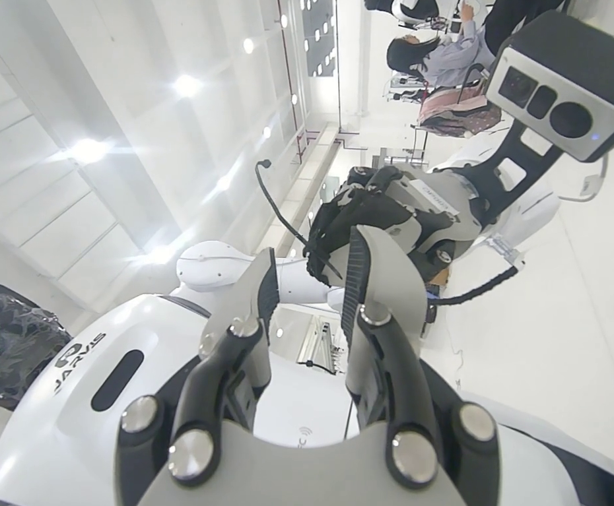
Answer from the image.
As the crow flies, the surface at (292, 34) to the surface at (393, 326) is 270.1 inches.
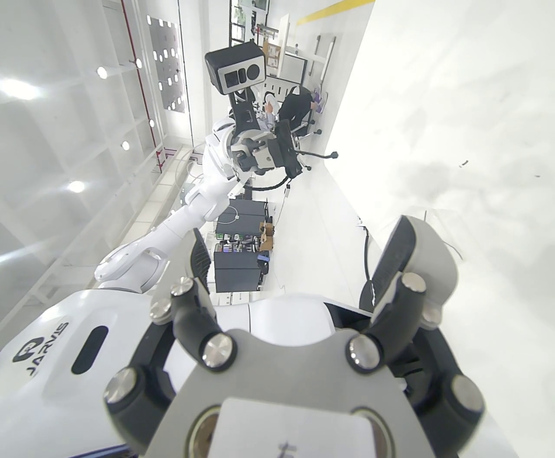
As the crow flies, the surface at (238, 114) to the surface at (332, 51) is 111.1 inches.
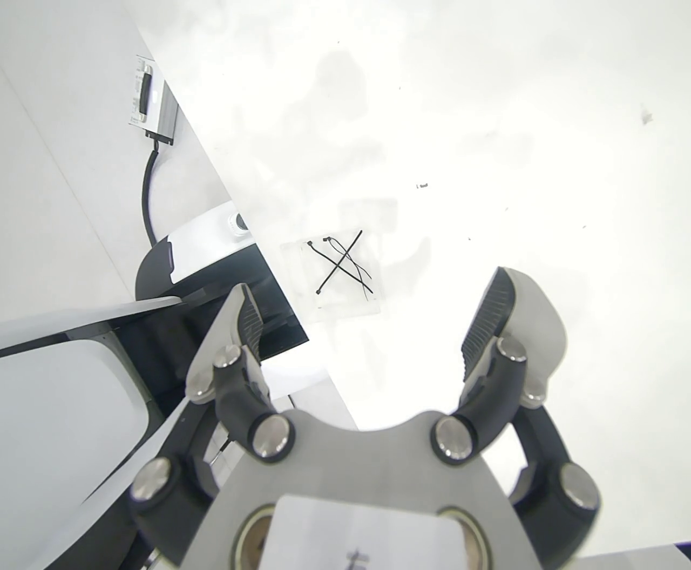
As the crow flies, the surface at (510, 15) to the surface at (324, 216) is 10.2 inches.
